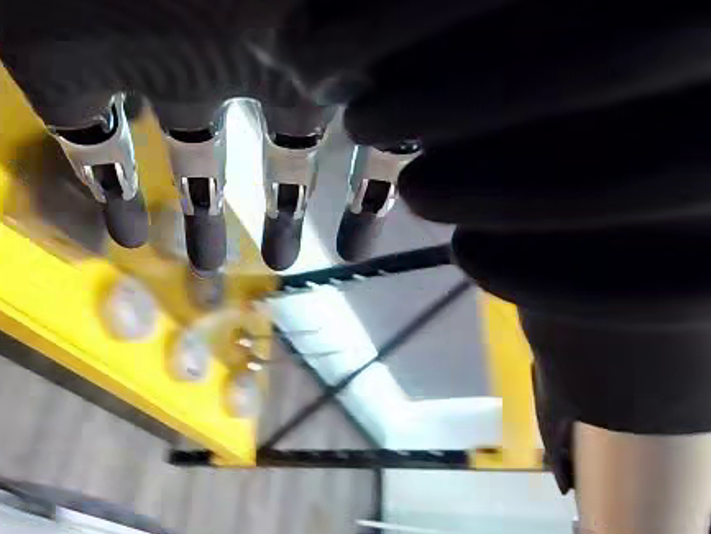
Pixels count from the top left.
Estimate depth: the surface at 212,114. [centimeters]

Estimated at 11.7 cm.

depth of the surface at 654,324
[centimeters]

The surface at 654,324 sits about 7.2 cm away.

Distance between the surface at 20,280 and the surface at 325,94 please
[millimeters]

Roughly 564 mm in a straight line.

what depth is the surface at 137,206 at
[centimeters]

I'd estimate 15.9 cm.

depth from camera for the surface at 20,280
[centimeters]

Maybe 50.7 cm.

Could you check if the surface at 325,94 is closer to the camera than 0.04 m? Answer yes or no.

no

